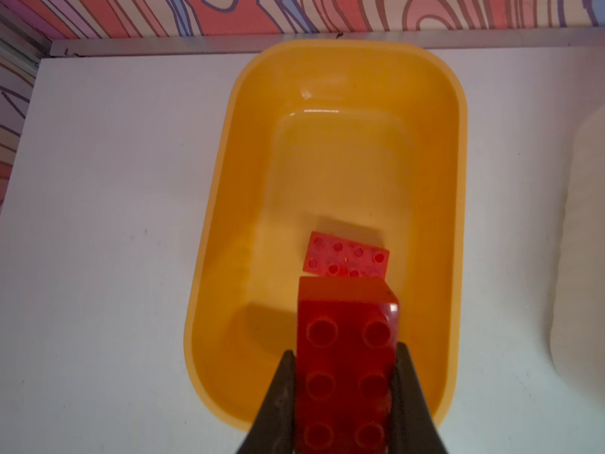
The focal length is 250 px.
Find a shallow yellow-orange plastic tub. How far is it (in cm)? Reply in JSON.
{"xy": [342, 150], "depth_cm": 23.4}
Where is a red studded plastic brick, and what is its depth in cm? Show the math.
Position in the image: (348, 309)
Endpoints: (296, 364), (393, 367)
Size in the image = sqrt((393 - 296)^2 + (367 - 364)^2) = 97 px
Actual size ≈ 2.9 cm
Depth = focal length * actual size / size in the image = 250 * 2.9 / 97 = 7.5 cm
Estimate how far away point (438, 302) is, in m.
0.163
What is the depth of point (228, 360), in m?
0.183
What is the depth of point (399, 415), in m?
0.066
